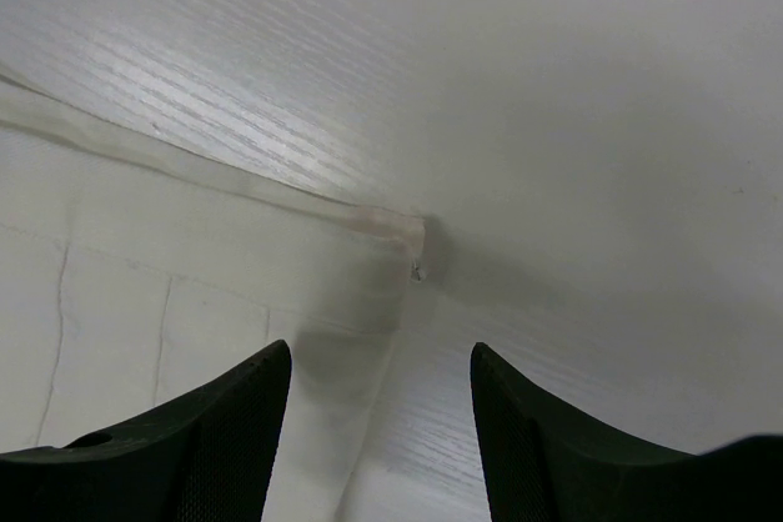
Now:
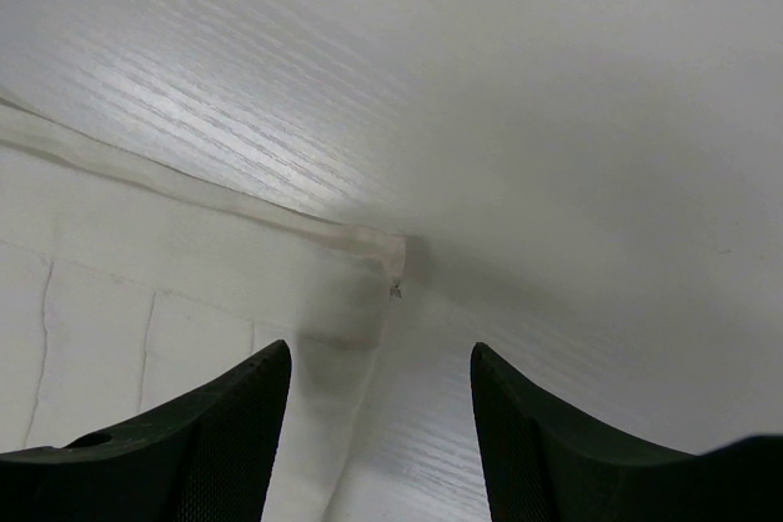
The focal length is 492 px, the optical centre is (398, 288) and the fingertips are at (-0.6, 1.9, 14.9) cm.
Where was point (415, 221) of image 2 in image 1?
[429, 204]
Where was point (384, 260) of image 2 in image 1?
[405, 241]
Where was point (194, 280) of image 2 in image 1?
[209, 265]
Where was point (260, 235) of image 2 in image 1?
[275, 218]
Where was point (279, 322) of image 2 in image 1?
[295, 308]
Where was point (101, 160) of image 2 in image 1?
[111, 142]
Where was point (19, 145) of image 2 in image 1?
[28, 127]
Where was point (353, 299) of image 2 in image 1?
[372, 282]
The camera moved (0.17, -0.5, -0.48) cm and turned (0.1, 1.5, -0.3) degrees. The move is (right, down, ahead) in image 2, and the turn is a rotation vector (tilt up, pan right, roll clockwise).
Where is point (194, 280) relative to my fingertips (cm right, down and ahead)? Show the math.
Match in image 1: (209, 265)
Lens distortion: small
With the camera's turn undone = (209, 265) rotated by (-0.1, -1.5, 0.3) degrees = (194, 265)
Parallax in y = 265 - 280 = -15 px
Pixels from centre = 265 - 288 = -23 px
Depth = (focal length · move down - pixels from centre · move ahead) / parallax = (492 · (-0.5) - (-23) · (-0.48)) / (-15) = (-246 - 11.04) / (-15) = -257.04 / (-15) = 17.1 cm
Right of the camera = (x - centre x) · depth / focal length = (194 - 398) · 17.1 / 492 = -7.1 cm
Down from the camera = (y - centre y) · depth / focal length = (280 - 288) · 17.1 / 492 = -0.3 cm
Offset = (right, down, depth) - fingertips = (-7.1, -0.3, 17.1) - (-0.6, 1.9, 14.9) = (-6.5, -2.2, 2.2) cm
Would closing now pinch that exact spot? no
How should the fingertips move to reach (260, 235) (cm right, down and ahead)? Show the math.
Match in image 1: (275, 218)
Lens distortion: small
With the camera's turn undone = (275, 218) rotated by (-0.1, -1.5, 0.3) degrees = (262, 218)
Parallax in y = 218 - 235 = -17 px
Pixels from centre = 218 - 288 = -70 px
Depth = (focal length · move down - pixels from centre · move ahead) / parallax = (492 · (-0.5) - (-70) · (-0.48)) / (-17) = (-246 - 33.6) / (-17) = -279.6 / (-17) = 16.4 cm
Right of the camera = (x - centre x) · depth / focal length = (260 - 398) · 16.4 / 492 = -4.6 cm
Down from the camera = (y - centre y) · depth / focal length = (235 - 288) · 16.4 / 492 = -1.8 cm
Offset = (right, down, depth) - fingertips = (-4.6, -1.8, 16.4) - (-0.6, 1.9, 14.9) = (-4.0, -3.7, 1.5) cm
Would closing now pinch that exact spot? no
